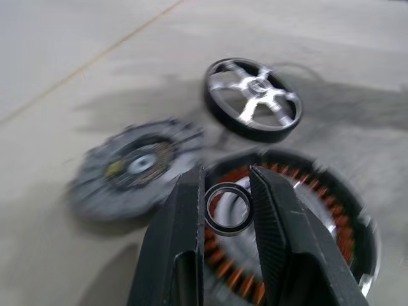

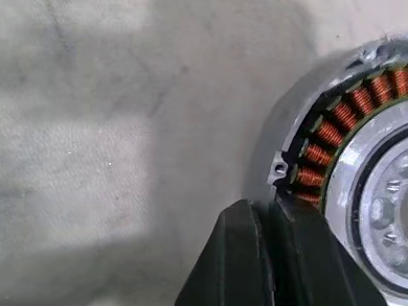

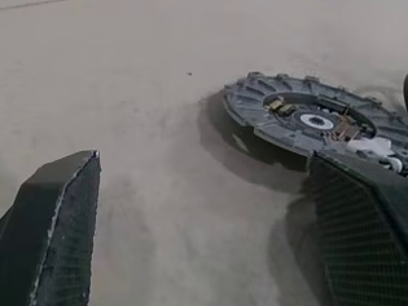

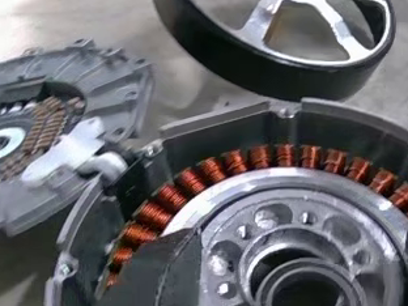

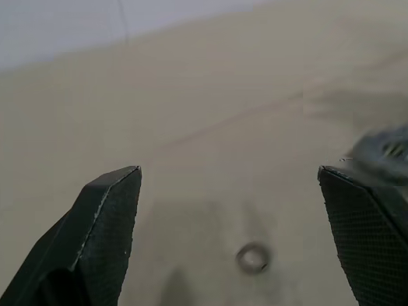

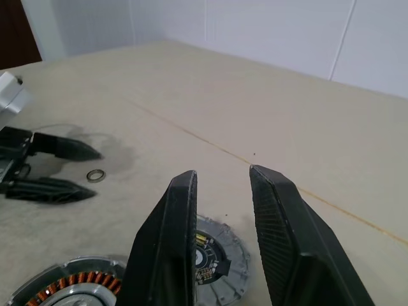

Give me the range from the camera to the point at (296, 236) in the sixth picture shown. Around 6.1 centimetres
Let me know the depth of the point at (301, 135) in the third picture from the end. Around 13.3 centimetres
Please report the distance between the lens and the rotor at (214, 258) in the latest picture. Around 19.0 centimetres
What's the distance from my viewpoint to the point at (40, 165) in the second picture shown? Around 9.7 centimetres
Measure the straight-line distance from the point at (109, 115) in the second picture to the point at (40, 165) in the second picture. Around 2.0 centimetres
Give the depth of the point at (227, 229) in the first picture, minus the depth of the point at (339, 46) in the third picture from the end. -5.2 centimetres
